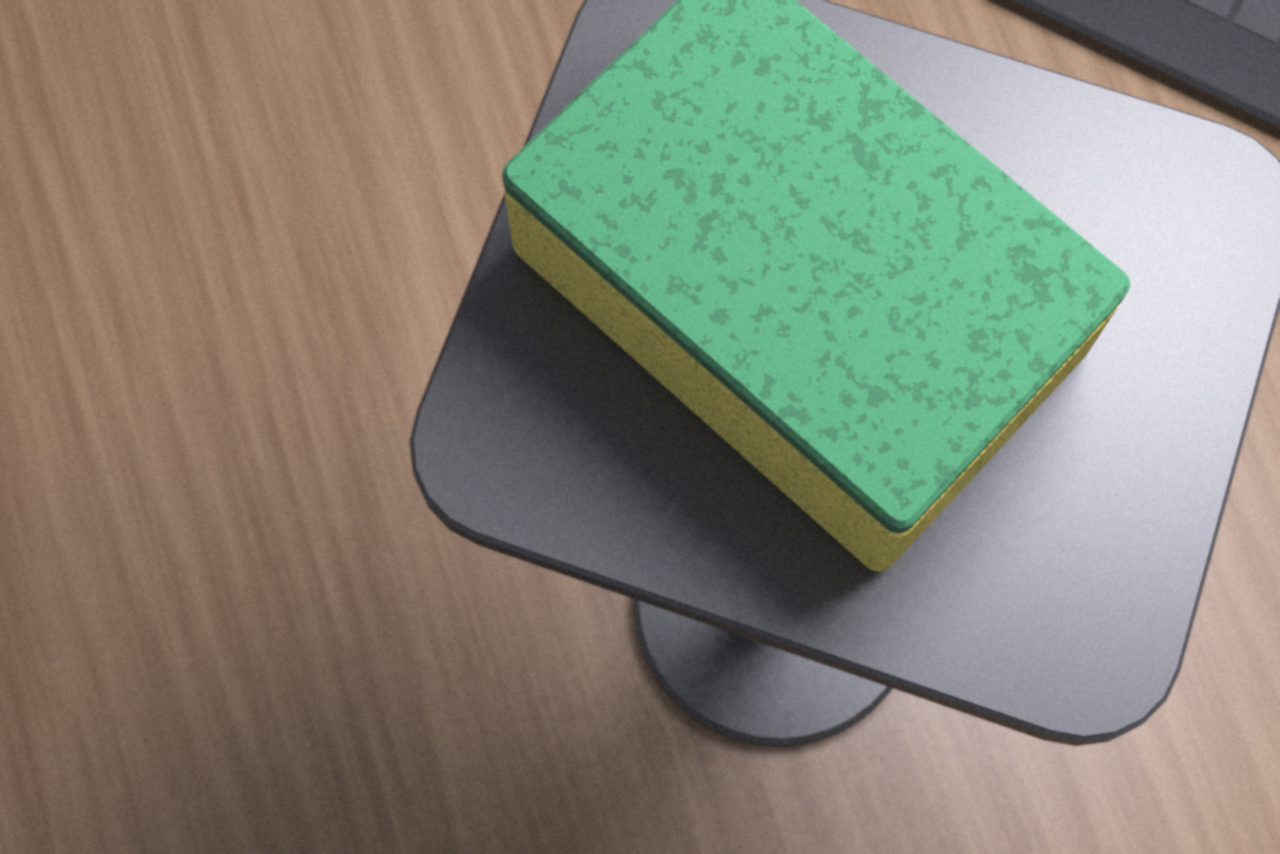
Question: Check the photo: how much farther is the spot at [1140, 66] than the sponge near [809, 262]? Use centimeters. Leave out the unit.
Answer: 34

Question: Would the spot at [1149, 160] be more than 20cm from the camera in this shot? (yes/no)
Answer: yes

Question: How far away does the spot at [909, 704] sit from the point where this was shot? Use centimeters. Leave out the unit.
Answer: 64

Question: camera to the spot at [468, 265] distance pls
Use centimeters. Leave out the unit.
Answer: 68

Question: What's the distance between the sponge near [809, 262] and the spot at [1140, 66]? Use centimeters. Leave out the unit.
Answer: 38

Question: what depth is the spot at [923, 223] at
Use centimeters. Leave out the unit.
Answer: 36

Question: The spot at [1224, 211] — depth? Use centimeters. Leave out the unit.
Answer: 40

